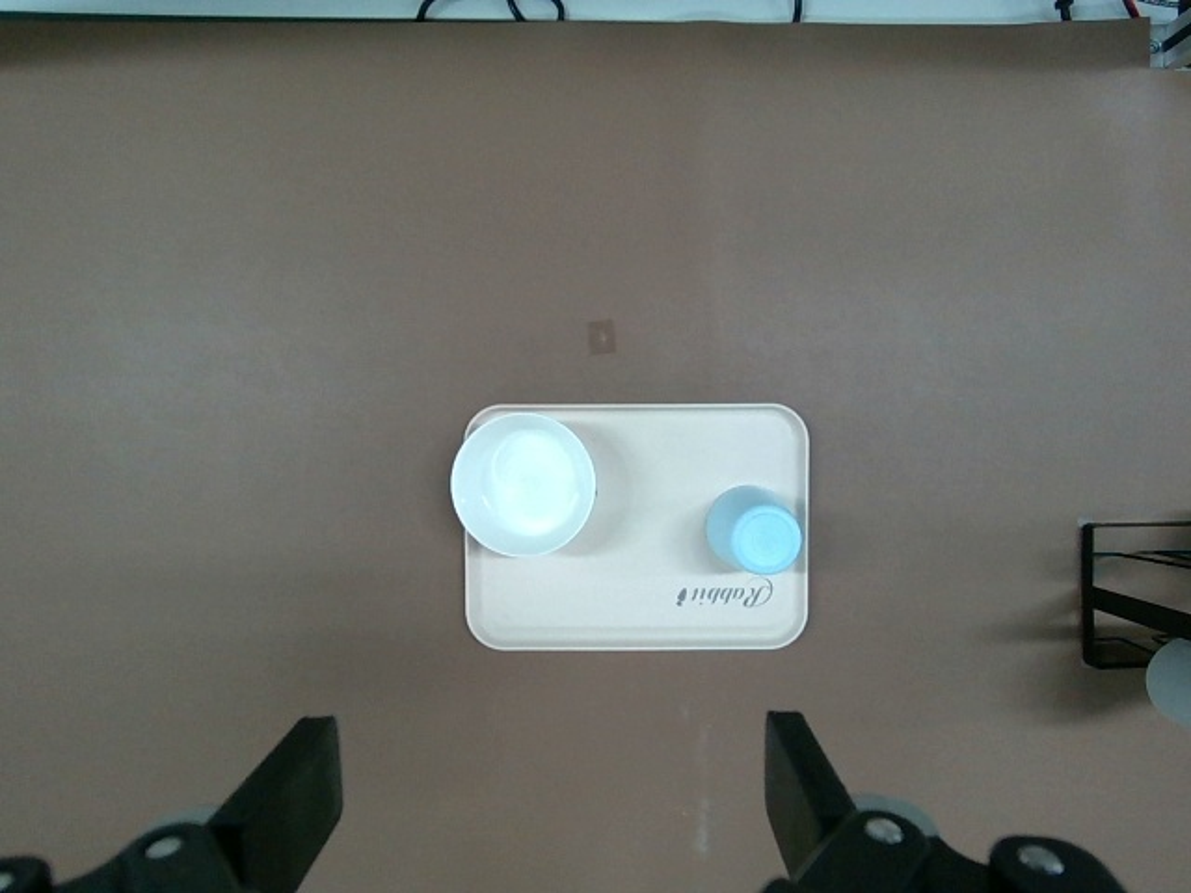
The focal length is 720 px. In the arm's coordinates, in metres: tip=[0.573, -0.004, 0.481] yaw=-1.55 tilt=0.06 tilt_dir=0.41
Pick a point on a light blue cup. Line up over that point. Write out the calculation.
Light blue cup: pixel (754, 529)
Going straight down, the gripper lands at: (602, 503)
Gap right in the image ~ 0.120 m
Gap up in the image ~ -0.013 m
Image right, in the arm's axes = (cos(yaw), sin(yaw)) = (cos(-1.55), sin(-1.55)) = (0.021, -1.000)
Image up, in the arm's axes = (-sin(yaw), cos(yaw)) = (1.000, 0.021)
Move = gap right * image right + gap up * image up = 0.120 * (0.021, -1.000) + (-0.013) * (1.000, 0.021) = (-0.010, -0.120) m
Target = tip + move = (0.573, -0.004) + (-0.010, -0.120) = (0.563, -0.124) m
Distance to move = sqrt((-0.010)**2 + (-0.120)**2) = 0.120 m
Lined up already (within 0.02 m)? 0.120 >= 0.02, so no
